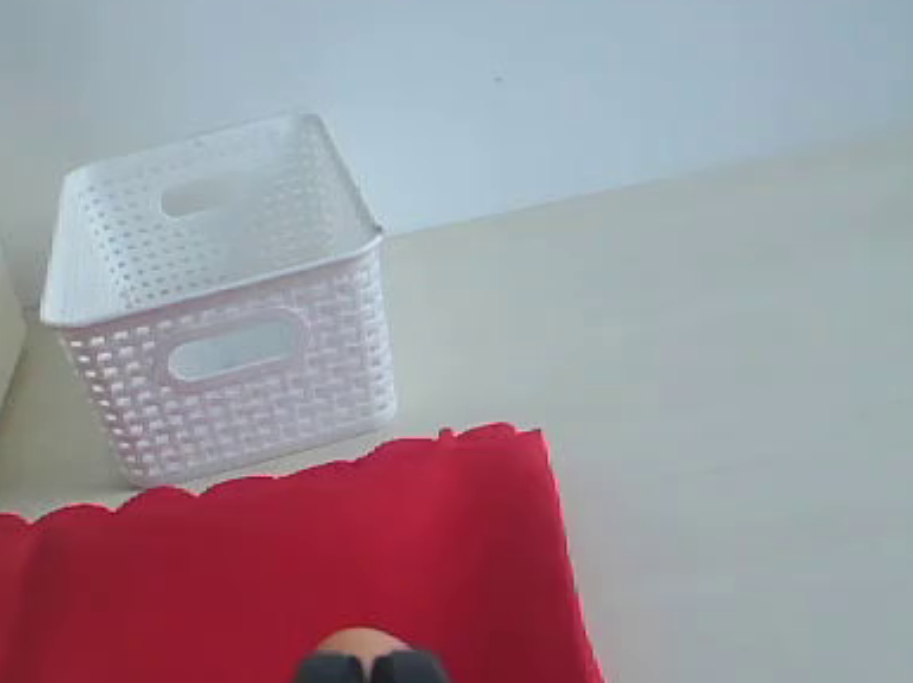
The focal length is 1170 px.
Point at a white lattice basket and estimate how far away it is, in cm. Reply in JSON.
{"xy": [216, 311], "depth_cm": 46.9}
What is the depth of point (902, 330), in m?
0.506
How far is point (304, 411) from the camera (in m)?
0.504
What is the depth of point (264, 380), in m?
0.492
